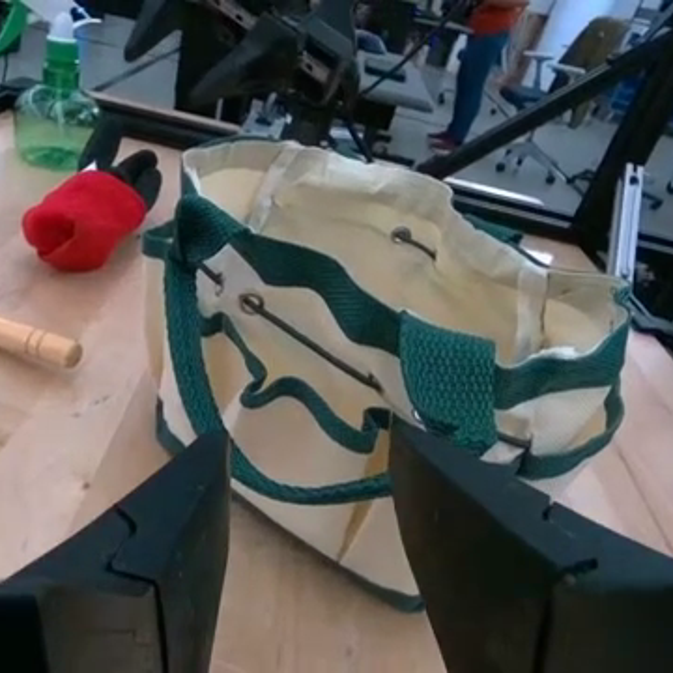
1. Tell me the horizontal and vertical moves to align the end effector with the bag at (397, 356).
2.5 centimetres to the right and 0.2 centimetres up
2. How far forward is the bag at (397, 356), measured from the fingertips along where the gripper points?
4.0 centimetres
